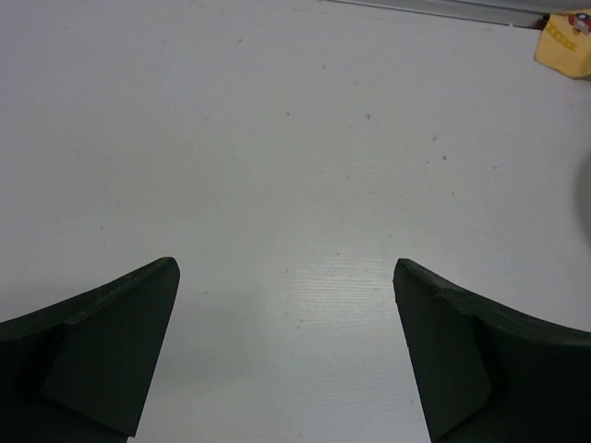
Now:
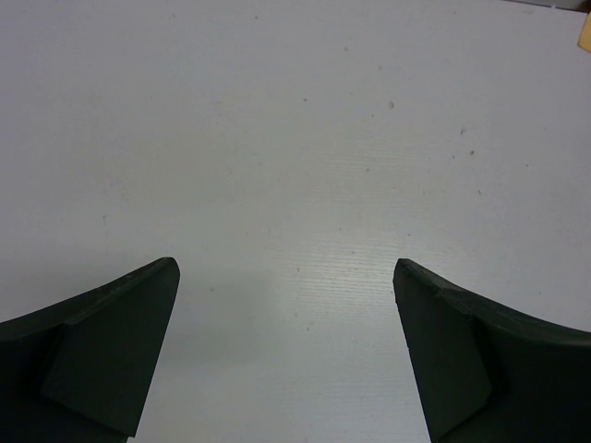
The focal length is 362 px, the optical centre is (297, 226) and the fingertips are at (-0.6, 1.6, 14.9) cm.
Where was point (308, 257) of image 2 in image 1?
[296, 259]
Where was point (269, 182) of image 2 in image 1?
[256, 190]
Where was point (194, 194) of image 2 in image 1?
[187, 204]
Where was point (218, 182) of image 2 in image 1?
[209, 192]
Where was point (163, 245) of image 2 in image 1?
[159, 253]
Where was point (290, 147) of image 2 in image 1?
[275, 157]
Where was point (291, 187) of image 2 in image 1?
[278, 195]
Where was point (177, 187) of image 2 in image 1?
[171, 199]
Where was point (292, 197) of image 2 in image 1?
[279, 204]
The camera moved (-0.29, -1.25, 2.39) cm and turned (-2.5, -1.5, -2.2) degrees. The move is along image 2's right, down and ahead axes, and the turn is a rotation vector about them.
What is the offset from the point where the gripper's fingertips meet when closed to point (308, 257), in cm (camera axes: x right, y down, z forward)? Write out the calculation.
Same point in image 1: (296, 259)
Lens distortion: small
Corrected for the turn = (296, 259) rotated by (2.5, 1.5, 2.2) degrees = (305, 243)
Shift in y = 243 - 257 = -14 px
Pixels from centre = 243 - 226 = 17 px
Depth = (focal length * move down - pixels from centre * move ahead) / shift = (362 * (-1.25) - 17 * 2.39) / (-14) = (-452.5 - 40.63) / (-14) = -493.13 / (-14) = 35.2 cm
Right of the camera = (x - centre x) * depth / focal length = (308 - 297) * 35.2 / 362 = 1.1 cm
Down from the camera = (y - centre y) * depth / focal length = (257 - 226) * 35.2 / 362 = 3.0 cm
From the fingertips = (right, down, depth) - fingertips = (1.1, 3.0, 35.2) - (-0.6, 1.6, 14.9) = (1.7, 1.4, 20.3) cm
If I closed now, would that point be between the fingertips? no
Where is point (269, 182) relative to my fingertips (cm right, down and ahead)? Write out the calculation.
Same point in image 1: (256, 190)
Lens distortion: small
Corrected for the turn = (256, 190) rotated by (2.5, 1.5, 2.2) degrees = (267, 173)
Shift in y = 173 - 182 = -9 px, too small to triangulate
Estimated depth: about 36.5 cm
Right of the camera = (x - centre x) * depth / focal length = (269 - 297) * 36.5 / 362 = -2.8 cm
Down from the camera = (y - centre y) * depth / focal length = (182 - 226) * 36.5 / 362 = -4.4 cm
From the fingertips = (right, down, depth) - fingertips = (-2.8, -4.4, 36.5) - (-0.6, 1.6, 14.9) = (-2.2, -6.0, 21.6) cm
If I closed now, would that point be between the fingertips? no
